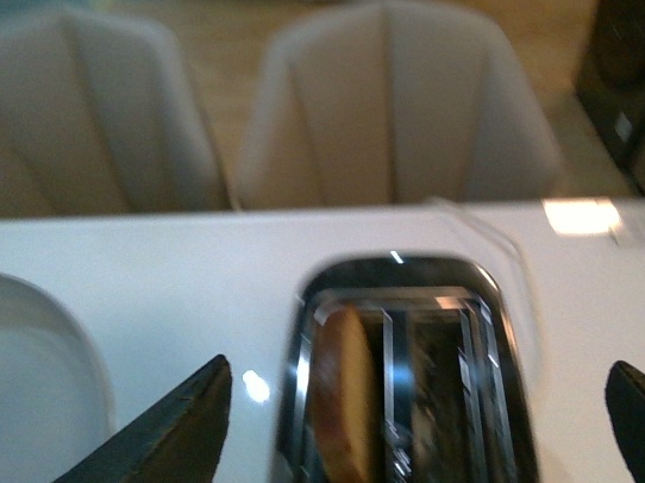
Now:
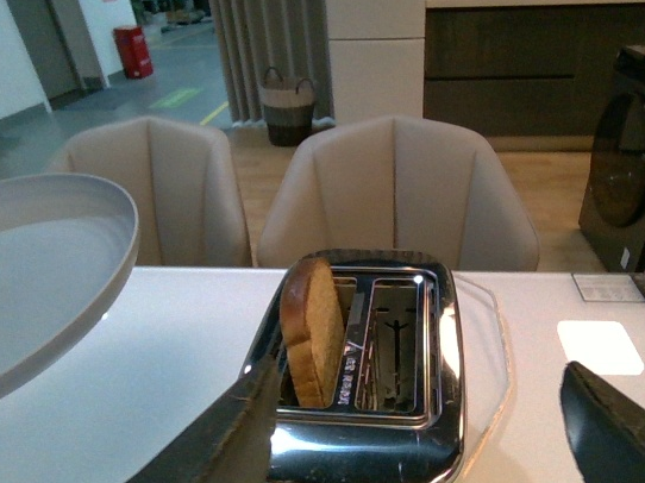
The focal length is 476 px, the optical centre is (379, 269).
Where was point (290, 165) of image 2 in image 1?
[263, 73]
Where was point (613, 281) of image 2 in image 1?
out of view
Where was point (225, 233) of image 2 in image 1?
[194, 163]
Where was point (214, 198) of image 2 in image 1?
[173, 120]
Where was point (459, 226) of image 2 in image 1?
[468, 140]
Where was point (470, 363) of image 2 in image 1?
hidden
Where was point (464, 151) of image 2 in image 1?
[475, 47]
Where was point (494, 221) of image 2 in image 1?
[510, 137]
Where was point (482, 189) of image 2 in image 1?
[496, 96]
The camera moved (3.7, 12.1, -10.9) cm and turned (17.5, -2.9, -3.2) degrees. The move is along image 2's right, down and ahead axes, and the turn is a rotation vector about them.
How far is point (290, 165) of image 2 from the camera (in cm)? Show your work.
Same point in image 1: (263, 73)
Lens distortion: small
Corrected for the turn = (263, 73) rotated by (-17.5, 2.9, 3.2) degrees = (302, 225)
Disparity in y = 225 - 165 = 60 px
Pixels from centre = 225 - 269 = -44 px
Depth = (focal length * move down - pixels from centre * move ahead) / disparity = (476 * 12.1 - (-44) * (-10.9)) / 60 = (5759.6 - 479.6) / 60 = 5280 / 60 = 88.0 cm
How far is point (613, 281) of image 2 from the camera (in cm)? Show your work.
Same point in image 1: out of view, so can't triangulate
Depth ~ 73.6 cm
